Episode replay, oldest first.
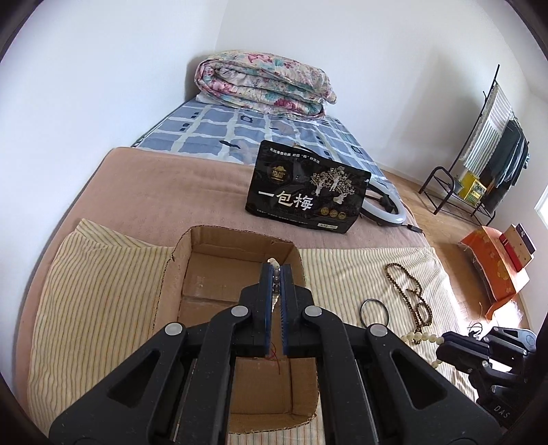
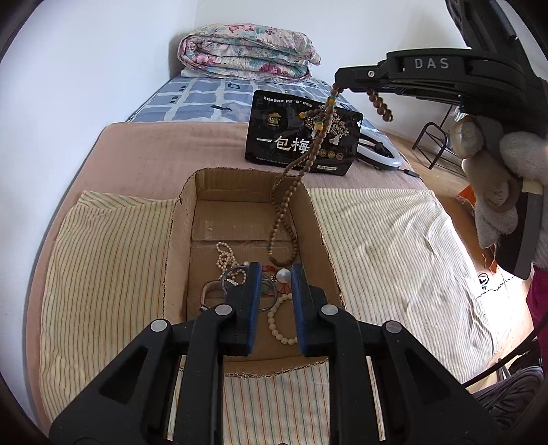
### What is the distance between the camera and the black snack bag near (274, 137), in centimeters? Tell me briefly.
Roughly 39.5 cm from the viewpoint.

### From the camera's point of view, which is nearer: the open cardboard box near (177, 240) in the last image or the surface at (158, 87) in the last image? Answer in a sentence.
The open cardboard box near (177, 240) in the last image is in front.

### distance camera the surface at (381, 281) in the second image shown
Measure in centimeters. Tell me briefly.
About 30.0 cm.

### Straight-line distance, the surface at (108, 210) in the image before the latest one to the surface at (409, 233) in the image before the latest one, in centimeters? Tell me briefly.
roughly 77.0 cm

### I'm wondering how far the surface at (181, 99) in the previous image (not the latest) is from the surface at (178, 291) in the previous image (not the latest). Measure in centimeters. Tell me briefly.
97.4 cm

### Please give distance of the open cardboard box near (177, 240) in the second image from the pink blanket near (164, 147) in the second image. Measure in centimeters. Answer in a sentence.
That's roughly 28.2 cm.

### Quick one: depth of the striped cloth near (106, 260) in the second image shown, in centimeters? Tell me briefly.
Estimated at 21.8 cm.

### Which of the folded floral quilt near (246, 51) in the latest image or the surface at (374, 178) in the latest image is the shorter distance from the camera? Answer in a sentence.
Pretty sure it's the surface at (374, 178) in the latest image.

